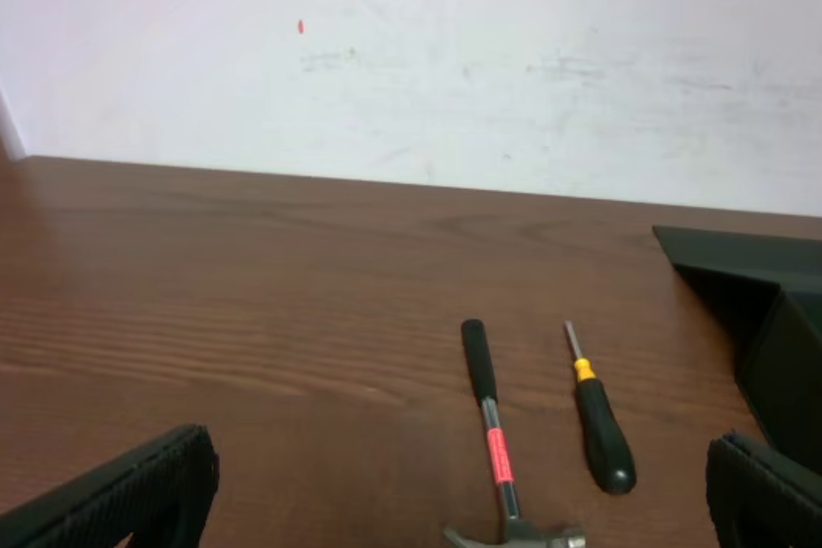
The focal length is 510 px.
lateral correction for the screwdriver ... right
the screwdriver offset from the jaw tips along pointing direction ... 13.8 cm
